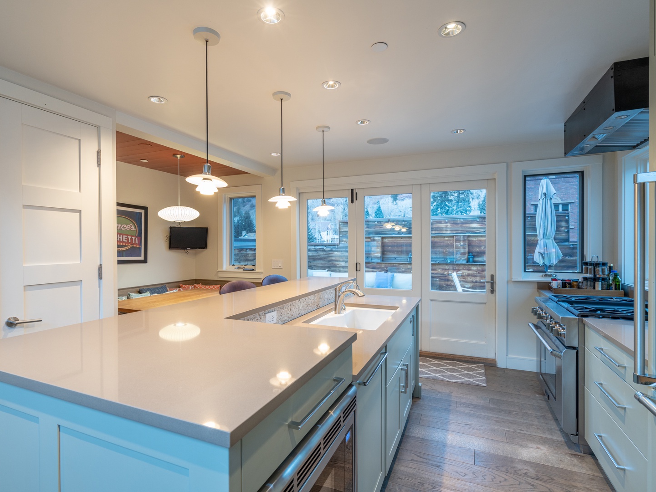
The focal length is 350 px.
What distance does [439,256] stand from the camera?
4188 mm

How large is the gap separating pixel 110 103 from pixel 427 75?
2.26 meters

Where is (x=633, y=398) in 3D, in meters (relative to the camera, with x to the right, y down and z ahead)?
(1.40, 0.70, 1.64)

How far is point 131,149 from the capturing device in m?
3.68

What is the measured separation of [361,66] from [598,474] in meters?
2.76

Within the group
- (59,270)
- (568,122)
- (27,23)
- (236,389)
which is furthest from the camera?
(568,122)

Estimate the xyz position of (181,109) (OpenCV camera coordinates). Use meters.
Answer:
(-1.14, -1.06, 2.67)

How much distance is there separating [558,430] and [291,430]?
8.41 ft

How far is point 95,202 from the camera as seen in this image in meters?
2.49

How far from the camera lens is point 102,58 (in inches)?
75.4

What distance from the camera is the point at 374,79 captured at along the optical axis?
7.36 feet

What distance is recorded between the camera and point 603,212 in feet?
11.3

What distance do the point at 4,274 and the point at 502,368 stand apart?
4.35 meters

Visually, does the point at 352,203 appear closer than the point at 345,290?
No

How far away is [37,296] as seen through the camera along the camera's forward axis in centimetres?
217

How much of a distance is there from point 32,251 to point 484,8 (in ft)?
9.37

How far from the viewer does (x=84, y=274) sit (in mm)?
2423

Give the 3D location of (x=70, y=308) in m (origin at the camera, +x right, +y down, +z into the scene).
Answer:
(-1.79, 0.43, 2.35)

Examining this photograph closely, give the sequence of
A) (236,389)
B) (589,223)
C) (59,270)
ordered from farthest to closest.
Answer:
(589,223) > (59,270) > (236,389)

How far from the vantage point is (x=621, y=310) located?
7.78 ft

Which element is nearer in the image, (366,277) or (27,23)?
(27,23)

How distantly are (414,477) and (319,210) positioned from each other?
2187 millimetres

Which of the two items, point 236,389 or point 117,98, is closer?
point 236,389
